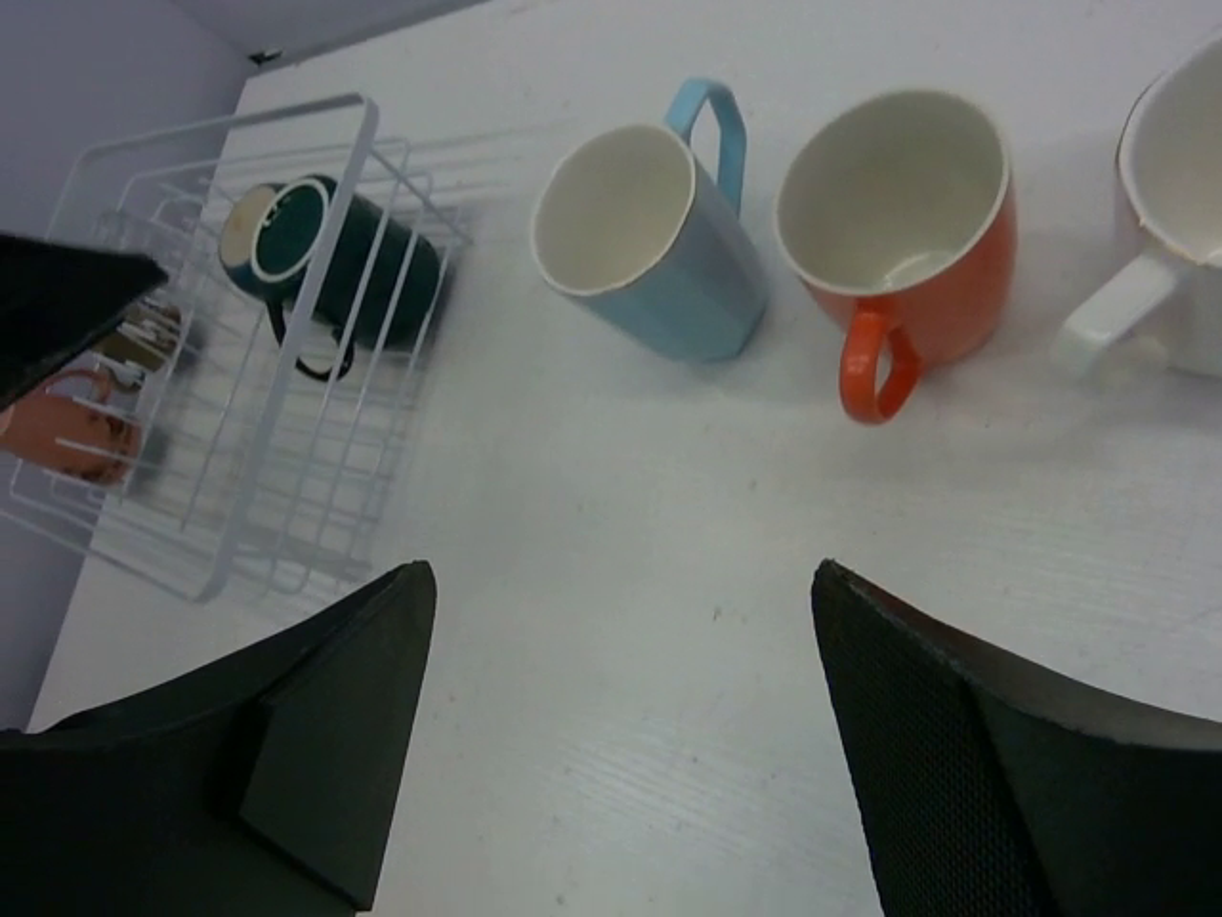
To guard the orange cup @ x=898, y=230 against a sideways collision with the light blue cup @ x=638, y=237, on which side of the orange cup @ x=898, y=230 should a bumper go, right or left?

left

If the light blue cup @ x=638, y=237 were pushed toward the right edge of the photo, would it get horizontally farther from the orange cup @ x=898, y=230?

no

